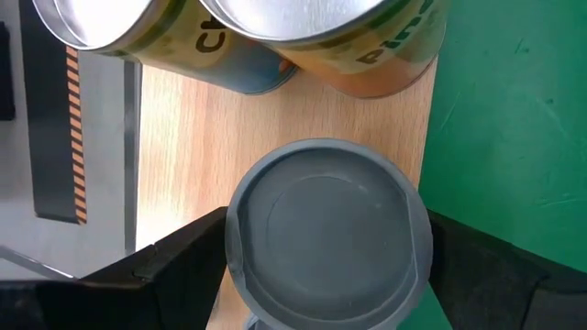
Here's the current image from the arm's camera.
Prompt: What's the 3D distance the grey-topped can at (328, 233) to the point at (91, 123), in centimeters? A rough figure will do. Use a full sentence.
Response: In the real scene, the grey-topped can at (328, 233) and the point at (91, 123) are separated by 201 cm, point to point.

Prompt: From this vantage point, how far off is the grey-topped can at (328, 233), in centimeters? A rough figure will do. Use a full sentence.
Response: The camera is separated from the grey-topped can at (328, 233) by 10 cm.

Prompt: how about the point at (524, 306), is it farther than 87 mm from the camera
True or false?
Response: False

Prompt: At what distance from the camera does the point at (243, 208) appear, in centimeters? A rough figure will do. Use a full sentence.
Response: In camera coordinates, the point at (243, 208) has a depth of 10 cm.

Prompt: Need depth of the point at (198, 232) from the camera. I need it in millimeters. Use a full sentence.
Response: The point at (198, 232) is at a depth of 82 mm.

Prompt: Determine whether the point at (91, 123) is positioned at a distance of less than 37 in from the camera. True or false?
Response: False

